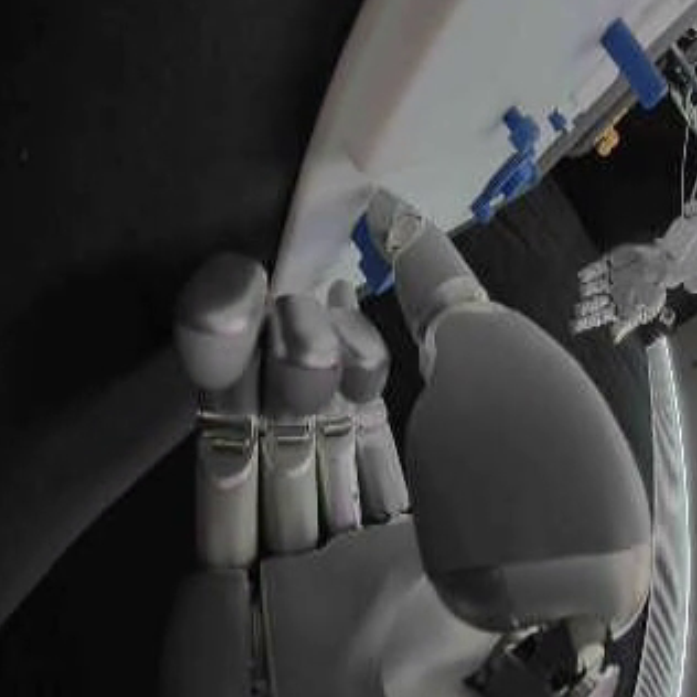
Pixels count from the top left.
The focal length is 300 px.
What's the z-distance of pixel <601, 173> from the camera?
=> 177 cm or so.
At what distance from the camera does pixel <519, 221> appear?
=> It's 138 cm away.
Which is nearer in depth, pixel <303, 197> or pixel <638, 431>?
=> Pixel <303, 197> is in front.
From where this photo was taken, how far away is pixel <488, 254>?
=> That's 114 cm.
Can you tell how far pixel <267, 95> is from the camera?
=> The depth is 6 cm.
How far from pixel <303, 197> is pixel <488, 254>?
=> 125 cm
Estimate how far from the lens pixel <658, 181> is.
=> 140 cm or so.
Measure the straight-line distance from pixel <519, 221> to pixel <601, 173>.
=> Straight line: 145 cm.
